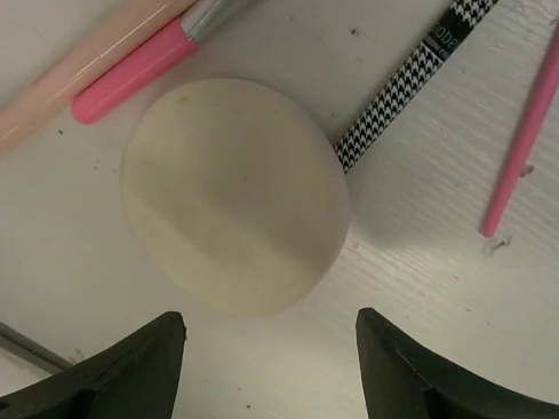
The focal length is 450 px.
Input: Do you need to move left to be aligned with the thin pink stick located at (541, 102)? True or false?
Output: False.
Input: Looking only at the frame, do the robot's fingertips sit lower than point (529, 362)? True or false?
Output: False.
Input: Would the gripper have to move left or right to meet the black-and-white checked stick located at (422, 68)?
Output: Right.
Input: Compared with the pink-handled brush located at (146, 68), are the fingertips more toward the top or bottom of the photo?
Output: Bottom.
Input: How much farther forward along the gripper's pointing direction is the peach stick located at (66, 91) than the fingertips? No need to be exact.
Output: 0.07 metres.
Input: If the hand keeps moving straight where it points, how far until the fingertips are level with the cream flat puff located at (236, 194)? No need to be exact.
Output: 0.04 metres.
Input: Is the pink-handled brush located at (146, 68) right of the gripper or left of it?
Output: Left.
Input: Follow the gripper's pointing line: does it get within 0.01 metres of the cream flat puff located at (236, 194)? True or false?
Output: False.
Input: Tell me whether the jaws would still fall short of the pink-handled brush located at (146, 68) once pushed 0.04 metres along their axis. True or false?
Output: True.
